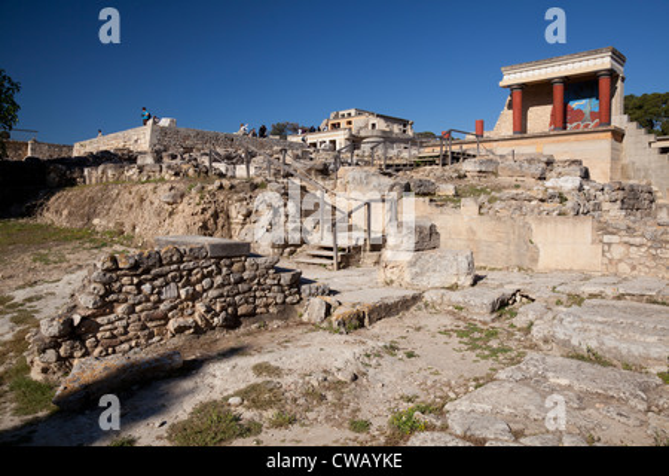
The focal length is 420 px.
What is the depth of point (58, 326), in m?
4.87
